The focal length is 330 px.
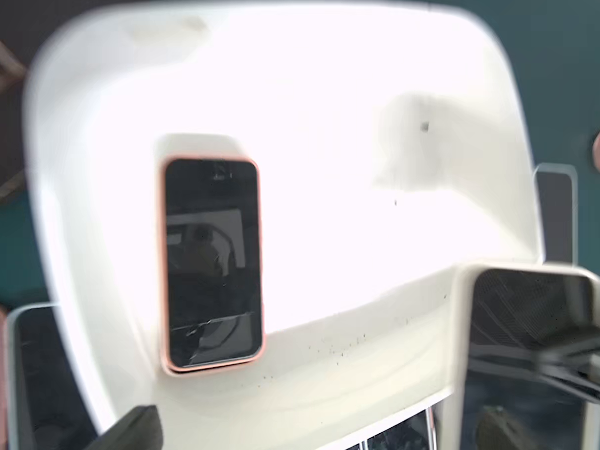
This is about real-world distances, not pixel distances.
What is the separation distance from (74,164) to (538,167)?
465 mm

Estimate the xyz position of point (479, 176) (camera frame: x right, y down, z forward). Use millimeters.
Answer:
(178, -44, 323)

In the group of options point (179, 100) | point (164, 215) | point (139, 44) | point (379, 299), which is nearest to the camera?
point (139, 44)

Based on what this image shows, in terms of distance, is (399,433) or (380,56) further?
(399,433)

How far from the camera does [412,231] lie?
33.3cm

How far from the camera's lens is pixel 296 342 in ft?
0.960

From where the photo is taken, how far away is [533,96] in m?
0.404

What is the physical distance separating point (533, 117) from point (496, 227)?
0.603 feet

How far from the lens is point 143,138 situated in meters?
0.264

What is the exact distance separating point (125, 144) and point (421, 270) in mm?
283

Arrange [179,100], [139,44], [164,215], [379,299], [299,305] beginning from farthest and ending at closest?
[379,299]
[299,305]
[179,100]
[164,215]
[139,44]

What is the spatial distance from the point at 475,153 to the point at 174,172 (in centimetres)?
27.4

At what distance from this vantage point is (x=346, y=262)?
310 mm

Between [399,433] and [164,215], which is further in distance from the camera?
[399,433]

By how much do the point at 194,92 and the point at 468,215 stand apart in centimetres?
28.2

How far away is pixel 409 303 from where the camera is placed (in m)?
0.329

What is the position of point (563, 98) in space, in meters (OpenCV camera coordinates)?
(0.344, -0.154, 0.421)

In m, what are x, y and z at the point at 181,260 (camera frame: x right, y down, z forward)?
(-0.085, 0.025, 0.248)

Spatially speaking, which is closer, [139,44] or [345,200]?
[139,44]

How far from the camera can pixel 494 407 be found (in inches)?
7.26

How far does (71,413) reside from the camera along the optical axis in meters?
0.240

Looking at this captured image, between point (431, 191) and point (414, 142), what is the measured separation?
50 mm

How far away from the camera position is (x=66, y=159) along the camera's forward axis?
18.7 centimetres
